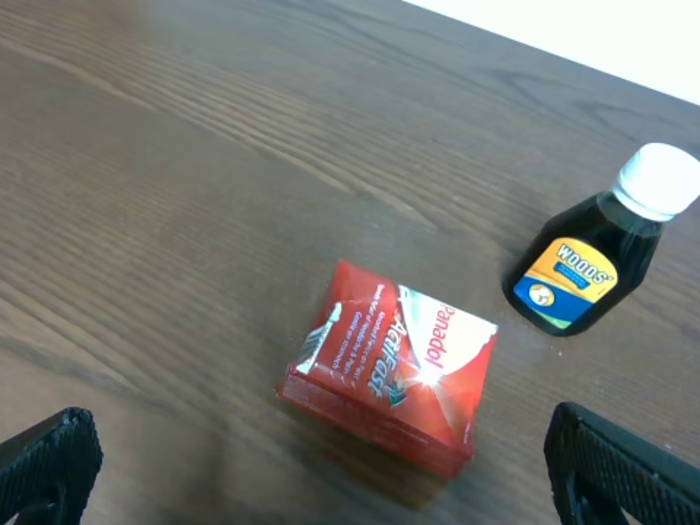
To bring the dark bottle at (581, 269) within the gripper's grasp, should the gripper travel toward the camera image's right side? Yes
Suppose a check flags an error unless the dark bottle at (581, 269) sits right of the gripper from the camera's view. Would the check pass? Yes
